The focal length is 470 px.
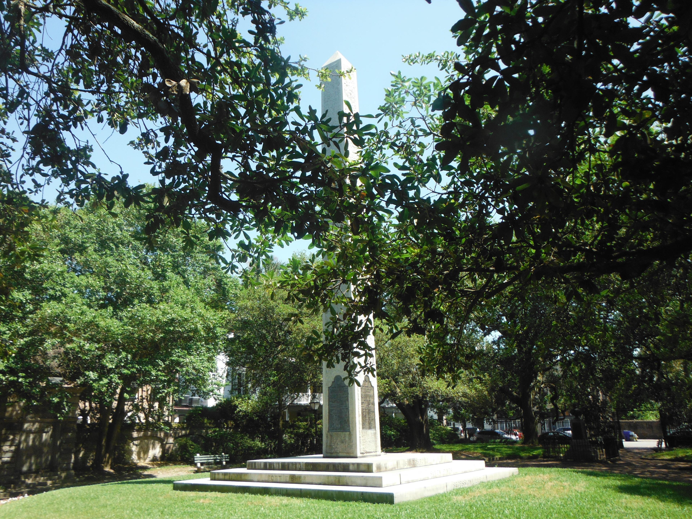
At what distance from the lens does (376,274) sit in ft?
15.1

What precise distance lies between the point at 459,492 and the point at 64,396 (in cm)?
1331

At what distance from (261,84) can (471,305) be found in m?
3.69

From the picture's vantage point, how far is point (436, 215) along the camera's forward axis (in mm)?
3939

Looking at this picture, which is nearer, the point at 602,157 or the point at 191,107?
the point at 191,107

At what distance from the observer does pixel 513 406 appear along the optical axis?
37469 mm

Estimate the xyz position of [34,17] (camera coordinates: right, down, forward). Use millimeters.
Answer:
(-4436, -3452, 6750)

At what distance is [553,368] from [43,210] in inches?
975

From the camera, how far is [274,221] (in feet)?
17.5

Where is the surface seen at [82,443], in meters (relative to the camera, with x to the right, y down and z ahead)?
(-11.66, 8.18, 20.98)

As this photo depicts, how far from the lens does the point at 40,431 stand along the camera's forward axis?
1777cm

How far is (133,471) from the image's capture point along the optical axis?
66.8ft

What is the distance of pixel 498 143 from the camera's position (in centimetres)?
275

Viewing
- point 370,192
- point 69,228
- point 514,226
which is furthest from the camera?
point 69,228

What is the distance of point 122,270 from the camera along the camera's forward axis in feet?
64.5

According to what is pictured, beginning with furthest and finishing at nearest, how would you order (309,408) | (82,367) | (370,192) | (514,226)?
(309,408), (82,367), (370,192), (514,226)

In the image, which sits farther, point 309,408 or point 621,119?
point 309,408

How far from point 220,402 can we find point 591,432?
17859 mm

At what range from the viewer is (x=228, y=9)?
691 cm

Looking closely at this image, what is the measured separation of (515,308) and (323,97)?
879 centimetres

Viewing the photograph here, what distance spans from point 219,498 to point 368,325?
7155 millimetres

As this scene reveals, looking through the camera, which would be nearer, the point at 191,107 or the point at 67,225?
the point at 191,107

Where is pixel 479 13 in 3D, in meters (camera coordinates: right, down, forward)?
(0.71, -1.31, 2.53)
